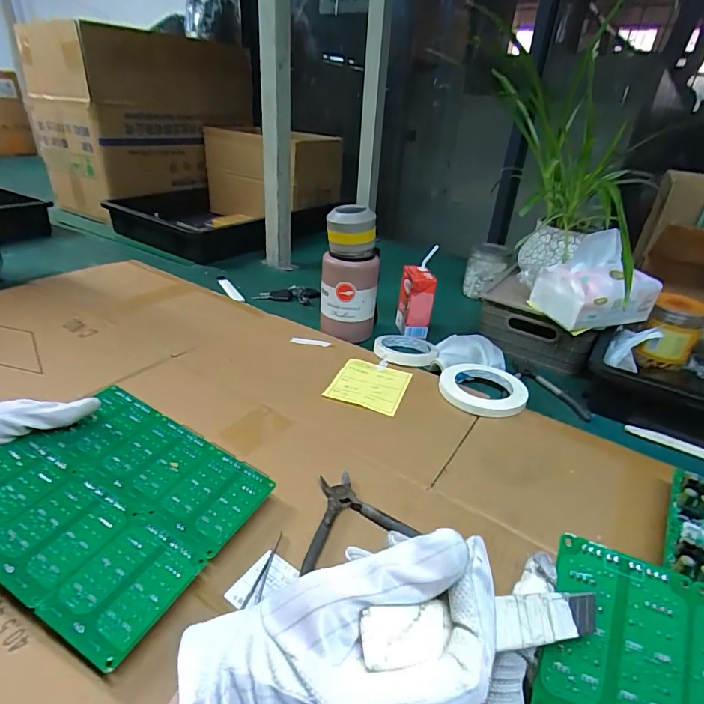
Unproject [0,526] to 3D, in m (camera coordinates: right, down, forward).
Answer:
(-0.261, 0.130, 0.330)

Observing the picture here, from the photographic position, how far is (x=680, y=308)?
0.676m

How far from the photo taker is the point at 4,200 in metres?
1.005

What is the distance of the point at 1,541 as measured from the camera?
0.322m

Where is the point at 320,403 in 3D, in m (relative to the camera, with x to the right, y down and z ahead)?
(-0.039, 0.064, 0.557)

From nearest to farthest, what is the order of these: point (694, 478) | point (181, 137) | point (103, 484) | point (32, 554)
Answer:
point (32, 554), point (103, 484), point (694, 478), point (181, 137)

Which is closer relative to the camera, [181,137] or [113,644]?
[113,644]

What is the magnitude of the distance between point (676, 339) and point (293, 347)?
22.66 inches

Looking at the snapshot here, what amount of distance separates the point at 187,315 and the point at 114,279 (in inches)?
7.75

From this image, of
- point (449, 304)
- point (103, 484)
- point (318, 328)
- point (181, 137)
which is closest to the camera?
point (103, 484)

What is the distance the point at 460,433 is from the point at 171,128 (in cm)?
104.8

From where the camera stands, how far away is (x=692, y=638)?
0.747ft

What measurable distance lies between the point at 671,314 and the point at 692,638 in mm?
581

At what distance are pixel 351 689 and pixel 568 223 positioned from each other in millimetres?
732

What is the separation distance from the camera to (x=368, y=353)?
0.664m

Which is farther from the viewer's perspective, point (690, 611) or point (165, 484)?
point (165, 484)

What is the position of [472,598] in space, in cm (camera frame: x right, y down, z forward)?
(5.0, 10.1, 18.4)

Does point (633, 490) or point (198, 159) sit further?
point (198, 159)

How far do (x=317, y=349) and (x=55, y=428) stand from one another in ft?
1.181

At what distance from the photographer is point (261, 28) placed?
28.06 inches

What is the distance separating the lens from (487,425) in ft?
1.780

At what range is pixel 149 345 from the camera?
645 millimetres

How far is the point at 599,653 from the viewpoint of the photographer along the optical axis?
226 millimetres
